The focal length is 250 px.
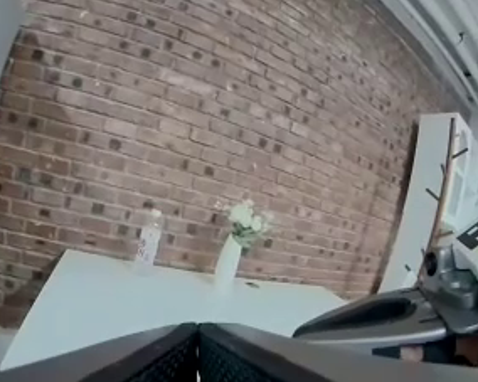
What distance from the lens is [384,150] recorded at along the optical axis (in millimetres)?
1488

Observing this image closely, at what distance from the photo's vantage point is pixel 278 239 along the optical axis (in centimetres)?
116.0

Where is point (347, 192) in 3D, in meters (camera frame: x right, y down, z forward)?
(0.583, 0.007, 1.351)

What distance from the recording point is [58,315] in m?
0.410

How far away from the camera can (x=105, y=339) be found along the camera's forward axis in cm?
41.1

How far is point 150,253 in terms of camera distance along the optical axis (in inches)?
30.01

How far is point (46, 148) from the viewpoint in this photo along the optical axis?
68.3 cm

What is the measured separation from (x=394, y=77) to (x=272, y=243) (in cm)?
133.8

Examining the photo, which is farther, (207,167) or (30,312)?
(207,167)

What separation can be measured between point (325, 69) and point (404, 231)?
110.0 cm

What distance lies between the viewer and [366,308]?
18.8 centimetres

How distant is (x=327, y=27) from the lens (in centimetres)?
119.1

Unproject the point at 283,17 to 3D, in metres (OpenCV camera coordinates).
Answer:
(0.226, -0.793, 1.063)

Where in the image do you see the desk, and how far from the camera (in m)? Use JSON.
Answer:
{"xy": [98, 296], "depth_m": 0.550}

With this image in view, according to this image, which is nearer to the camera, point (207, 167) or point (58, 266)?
point (58, 266)

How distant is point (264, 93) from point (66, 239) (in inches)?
37.81

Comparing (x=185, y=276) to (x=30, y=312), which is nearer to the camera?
(x=30, y=312)

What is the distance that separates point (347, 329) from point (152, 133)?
841mm
